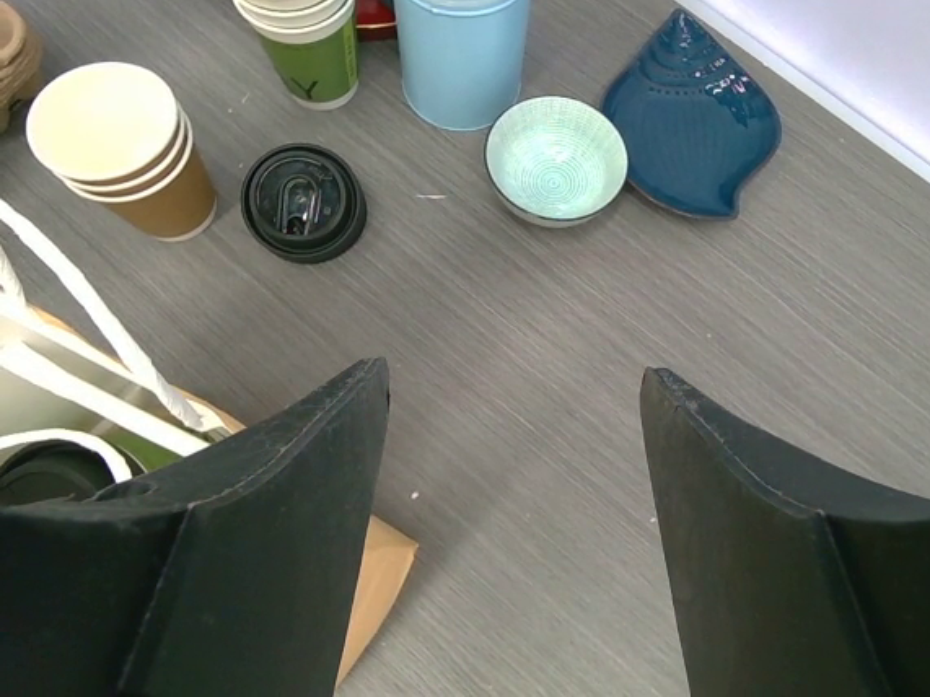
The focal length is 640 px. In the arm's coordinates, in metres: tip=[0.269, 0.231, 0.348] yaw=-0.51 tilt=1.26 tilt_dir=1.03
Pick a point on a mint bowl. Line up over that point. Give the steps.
Mint bowl: at (556, 155)
Going straight down, the gripper lands at: (477, 505)
Error right in the image ~ 0.055 m
Error up in the image ~ 0.275 m
Image right, in the arm's axes = (cos(yaw), sin(yaw)) = (cos(-0.51), sin(-0.51)) = (0.873, -0.488)
Image up, in the arm's axes = (-sin(yaw), cos(yaw)) = (0.488, 0.873)
Move = error right * image right + error up * image up = 0.055 * (0.873, -0.488) + 0.275 * (0.488, 0.873) = (0.182, 0.213) m
Target = tip + move = (0.269, 0.231) + (0.182, 0.213) = (0.451, 0.444) m
Distance to move = sqrt(0.182**2 + 0.213**2) = 0.280 m
Lined up before the move (within 0.02 m)? 0.280 >= 0.02, so no
